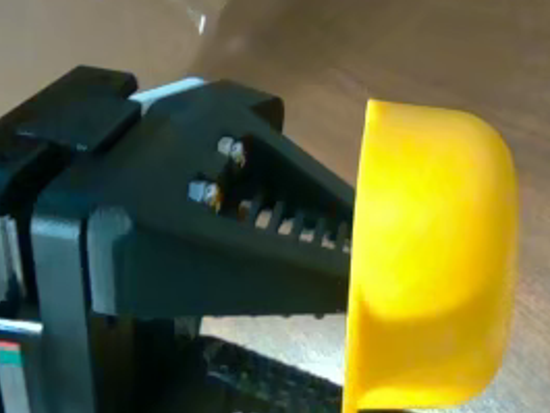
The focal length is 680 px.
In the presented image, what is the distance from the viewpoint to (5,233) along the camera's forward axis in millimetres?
122

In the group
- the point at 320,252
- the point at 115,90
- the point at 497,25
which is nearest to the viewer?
the point at 320,252

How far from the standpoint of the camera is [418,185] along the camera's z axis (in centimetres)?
9.2

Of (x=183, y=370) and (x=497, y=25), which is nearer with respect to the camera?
(x=183, y=370)

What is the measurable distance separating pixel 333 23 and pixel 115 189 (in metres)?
0.526

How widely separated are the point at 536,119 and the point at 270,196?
0.880ft

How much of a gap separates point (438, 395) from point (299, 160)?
72 millimetres

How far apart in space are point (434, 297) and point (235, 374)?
10.5cm

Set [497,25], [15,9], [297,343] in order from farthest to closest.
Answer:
[15,9] > [297,343] > [497,25]

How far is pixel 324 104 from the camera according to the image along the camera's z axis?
574 millimetres

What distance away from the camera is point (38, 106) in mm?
142

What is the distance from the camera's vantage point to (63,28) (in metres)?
0.813

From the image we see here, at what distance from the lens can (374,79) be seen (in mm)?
527

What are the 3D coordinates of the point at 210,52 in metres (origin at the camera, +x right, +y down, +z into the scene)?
(-0.073, -0.182, 0.830)

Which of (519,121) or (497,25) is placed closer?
(519,121)

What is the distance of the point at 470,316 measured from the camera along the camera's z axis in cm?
9.4

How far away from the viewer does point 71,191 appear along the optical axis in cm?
12.0

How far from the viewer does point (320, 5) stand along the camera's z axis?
649mm

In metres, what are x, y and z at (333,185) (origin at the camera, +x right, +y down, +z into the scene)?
(0.014, -0.005, 0.153)

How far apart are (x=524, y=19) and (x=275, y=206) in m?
0.324

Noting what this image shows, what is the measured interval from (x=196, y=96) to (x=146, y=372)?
2.79 inches

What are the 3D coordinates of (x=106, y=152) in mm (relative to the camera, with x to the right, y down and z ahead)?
(-31, -10, 134)
